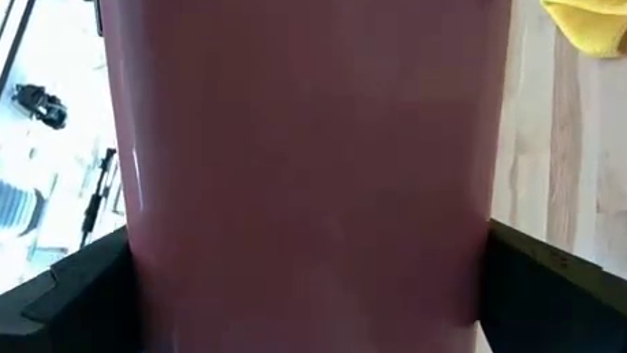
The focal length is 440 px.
Say the depth of the spot at pixel x=343, y=138.
(A) 15.7 centimetres
(B) 7.2 centimetres
(C) 3.3 centimetres
(D) 1.5 centimetres
B
Using depth, how far is the spot at pixel x=343, y=138 from the spot at pixel x=4, y=190?
(A) 239.2 centimetres
(B) 695.9 centimetres
(C) 487.5 centimetres
(D) 341.5 centimetres
D
the spot at pixel x=66, y=214 vs the spot at pixel x=194, y=237, which is further away
(A) the spot at pixel x=194, y=237
(B) the spot at pixel x=66, y=214
B
The spot at pixel x=59, y=241 or the spot at pixel x=458, y=346: which one is nearer the camera?
(A) the spot at pixel x=59, y=241
(B) the spot at pixel x=458, y=346
B
